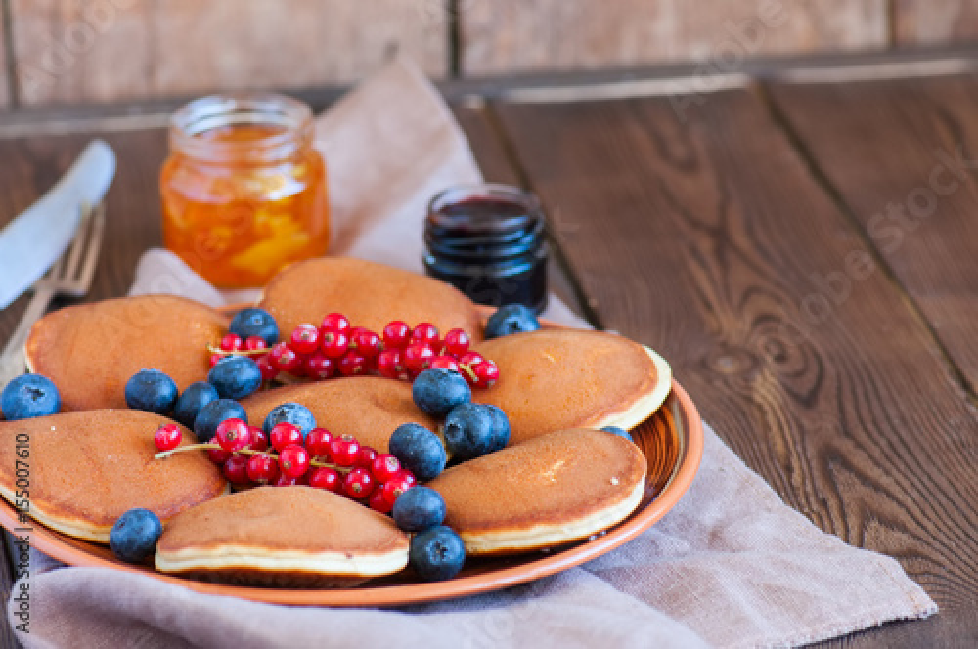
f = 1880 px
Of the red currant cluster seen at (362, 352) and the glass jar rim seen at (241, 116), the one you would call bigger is the red currant cluster.
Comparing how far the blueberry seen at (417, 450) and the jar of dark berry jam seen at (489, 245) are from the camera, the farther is the jar of dark berry jam.
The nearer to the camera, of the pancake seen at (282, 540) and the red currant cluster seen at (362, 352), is the pancake.
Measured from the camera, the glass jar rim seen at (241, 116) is 85.0 cm away.
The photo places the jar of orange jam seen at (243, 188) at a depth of 80.3 cm.
